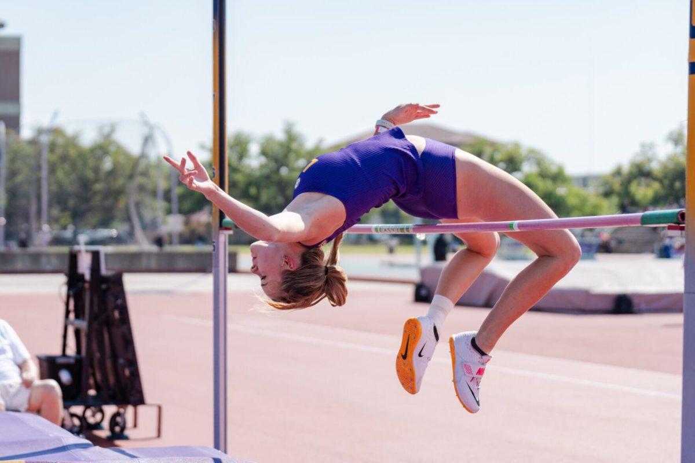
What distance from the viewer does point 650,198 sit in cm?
6319

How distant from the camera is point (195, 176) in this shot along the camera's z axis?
118 inches

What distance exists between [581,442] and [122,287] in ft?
10.8

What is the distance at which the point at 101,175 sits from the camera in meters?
28.8

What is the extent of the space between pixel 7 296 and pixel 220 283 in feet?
52.8

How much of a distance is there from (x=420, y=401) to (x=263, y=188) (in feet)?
215

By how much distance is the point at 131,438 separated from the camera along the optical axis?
6.20m

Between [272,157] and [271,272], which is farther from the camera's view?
[272,157]

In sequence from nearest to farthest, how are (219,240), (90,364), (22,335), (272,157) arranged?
(219,240), (90,364), (22,335), (272,157)

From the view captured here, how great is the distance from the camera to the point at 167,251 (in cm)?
2938

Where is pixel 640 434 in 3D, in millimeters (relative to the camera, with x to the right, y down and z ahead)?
(2052, 1423, 6340)

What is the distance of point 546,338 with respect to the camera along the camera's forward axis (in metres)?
12.4

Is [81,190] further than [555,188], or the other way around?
[555,188]

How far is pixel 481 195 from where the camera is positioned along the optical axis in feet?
11.3

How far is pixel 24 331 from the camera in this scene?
41.8 feet

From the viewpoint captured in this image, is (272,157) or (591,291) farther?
(272,157)

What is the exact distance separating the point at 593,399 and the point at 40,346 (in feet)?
22.3

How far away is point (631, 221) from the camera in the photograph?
2777mm

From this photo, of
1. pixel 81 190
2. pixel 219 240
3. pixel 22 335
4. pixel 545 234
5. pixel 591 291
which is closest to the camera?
pixel 545 234

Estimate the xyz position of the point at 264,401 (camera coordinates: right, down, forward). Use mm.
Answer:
(-693, 1428, 7598)

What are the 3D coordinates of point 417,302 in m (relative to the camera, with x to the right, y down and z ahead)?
(1.39, 1.42, 18.05)

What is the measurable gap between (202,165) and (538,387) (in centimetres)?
595

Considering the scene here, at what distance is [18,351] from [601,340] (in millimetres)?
8766
